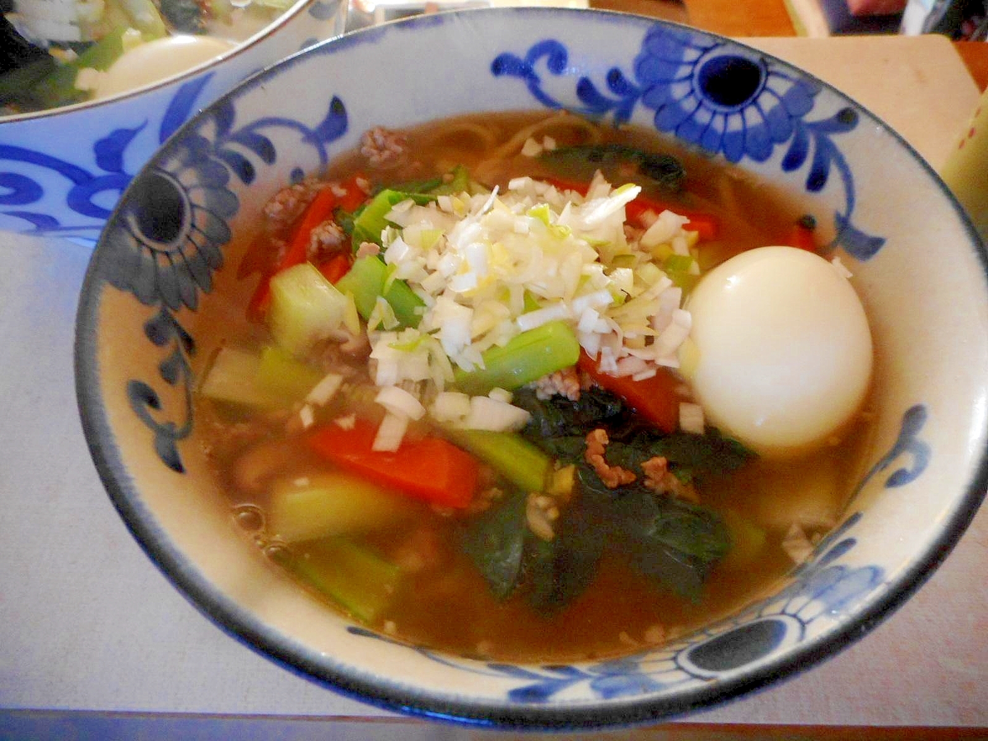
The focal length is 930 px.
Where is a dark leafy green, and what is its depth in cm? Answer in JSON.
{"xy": [617, 163], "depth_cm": 27.5}
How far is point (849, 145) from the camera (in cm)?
23.1
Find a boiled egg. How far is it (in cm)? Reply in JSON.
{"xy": [780, 348], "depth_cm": 21.3}
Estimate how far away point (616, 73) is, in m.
0.262
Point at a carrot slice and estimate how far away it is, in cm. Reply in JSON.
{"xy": [403, 464], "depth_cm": 21.5}
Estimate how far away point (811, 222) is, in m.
0.249
